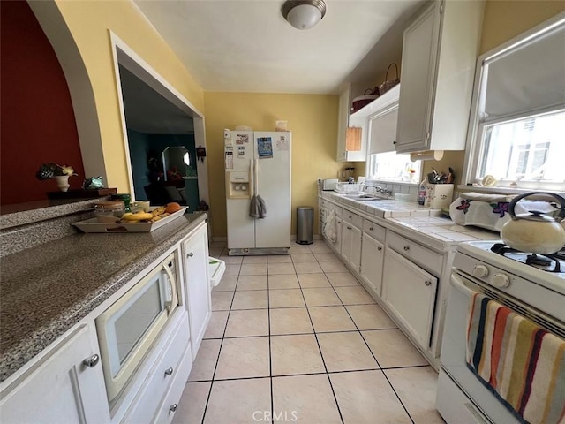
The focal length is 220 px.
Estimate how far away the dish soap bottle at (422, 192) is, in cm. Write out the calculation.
Opposite edges: (424, 179), (422, 205)
Actual size: about 24.0 cm
Size in the image = sqrt((424 - 422)^2 + (205 - 179)^2) = 26 px
Depth = focal length * actual size / size in the image = 220 * 24.0 / 26 = 203.1 cm
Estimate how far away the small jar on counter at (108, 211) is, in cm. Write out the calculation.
Opposite edges: (94, 211), (125, 211)
Actual size: about 16.1 cm
Size in the image = 125 - 94 = 31 px
Depth = focal length * actual size / size in the image = 220 * 16.1 / 31 = 114.3 cm
